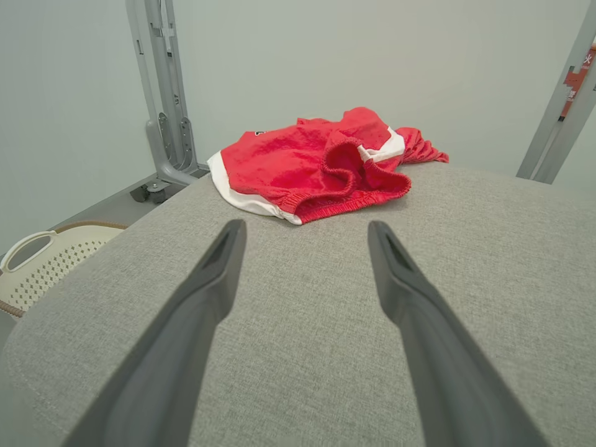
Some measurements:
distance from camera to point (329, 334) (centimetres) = 22
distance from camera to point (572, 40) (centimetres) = 55
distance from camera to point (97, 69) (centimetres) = 72
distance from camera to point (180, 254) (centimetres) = 28
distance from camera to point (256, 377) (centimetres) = 20
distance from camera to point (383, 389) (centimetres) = 19
